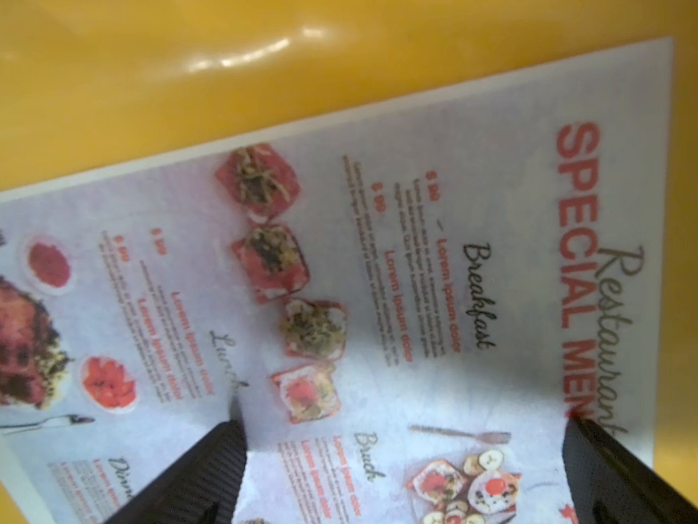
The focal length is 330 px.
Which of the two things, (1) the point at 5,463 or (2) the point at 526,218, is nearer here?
(2) the point at 526,218

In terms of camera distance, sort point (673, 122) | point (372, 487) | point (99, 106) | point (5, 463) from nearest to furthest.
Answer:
point (673, 122), point (99, 106), point (372, 487), point (5, 463)

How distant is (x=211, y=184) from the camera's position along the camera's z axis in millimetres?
81

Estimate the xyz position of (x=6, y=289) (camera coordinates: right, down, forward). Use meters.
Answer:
(-0.090, 0.007, 0.103)

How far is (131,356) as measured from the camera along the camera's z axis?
103mm

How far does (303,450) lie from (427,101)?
9.5 centimetres

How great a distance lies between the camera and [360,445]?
99 millimetres

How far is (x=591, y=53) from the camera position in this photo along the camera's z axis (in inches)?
2.25

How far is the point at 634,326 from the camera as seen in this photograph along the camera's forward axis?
0.238 feet

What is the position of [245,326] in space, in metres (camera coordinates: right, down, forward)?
(-0.026, 0.016, 0.093)

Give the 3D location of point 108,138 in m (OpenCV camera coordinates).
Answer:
(-0.053, -0.026, 0.083)

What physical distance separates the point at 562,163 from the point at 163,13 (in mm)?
86

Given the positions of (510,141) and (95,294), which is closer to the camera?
(510,141)

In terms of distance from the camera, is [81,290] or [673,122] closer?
[673,122]

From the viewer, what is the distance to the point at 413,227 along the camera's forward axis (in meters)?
0.075

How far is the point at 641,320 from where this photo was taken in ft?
0.235

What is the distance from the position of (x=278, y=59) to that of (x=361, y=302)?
0.053 meters

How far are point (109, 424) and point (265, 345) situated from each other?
0.059 metres

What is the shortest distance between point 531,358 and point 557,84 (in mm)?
60

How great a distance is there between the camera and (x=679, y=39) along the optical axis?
2.09 inches

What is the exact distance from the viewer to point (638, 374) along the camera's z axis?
7.6 cm

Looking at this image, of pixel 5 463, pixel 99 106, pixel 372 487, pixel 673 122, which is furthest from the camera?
pixel 5 463

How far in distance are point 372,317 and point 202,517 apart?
0.059 metres
